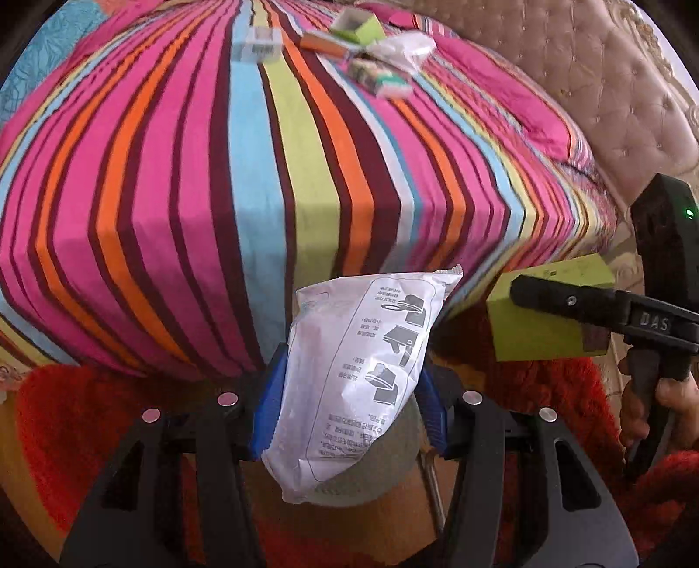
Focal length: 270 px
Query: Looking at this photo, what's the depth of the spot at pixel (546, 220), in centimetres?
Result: Looks like 29.3 cm.
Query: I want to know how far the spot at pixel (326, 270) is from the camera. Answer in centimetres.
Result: I'd say 20.5 cm.
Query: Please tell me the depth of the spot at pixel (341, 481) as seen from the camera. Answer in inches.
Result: 13.6 in from the camera.
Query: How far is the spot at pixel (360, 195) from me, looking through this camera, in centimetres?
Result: I'd say 17.8 cm.
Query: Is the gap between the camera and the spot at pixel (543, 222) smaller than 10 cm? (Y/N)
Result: N
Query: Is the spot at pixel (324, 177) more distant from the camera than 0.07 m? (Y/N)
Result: Y
